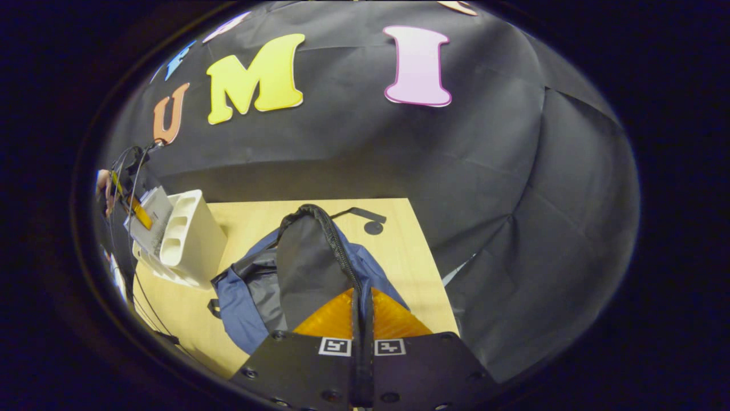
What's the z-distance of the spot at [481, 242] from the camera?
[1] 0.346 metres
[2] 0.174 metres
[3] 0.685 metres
[3]
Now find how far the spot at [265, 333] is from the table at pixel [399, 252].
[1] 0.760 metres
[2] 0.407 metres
[2]
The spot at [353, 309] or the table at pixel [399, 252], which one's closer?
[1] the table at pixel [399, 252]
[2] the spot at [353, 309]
[2]
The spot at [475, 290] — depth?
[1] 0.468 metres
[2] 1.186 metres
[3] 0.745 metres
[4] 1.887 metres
[3]
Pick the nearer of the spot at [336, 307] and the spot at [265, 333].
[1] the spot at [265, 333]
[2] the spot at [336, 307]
[2]
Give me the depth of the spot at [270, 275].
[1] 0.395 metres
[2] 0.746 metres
[1]
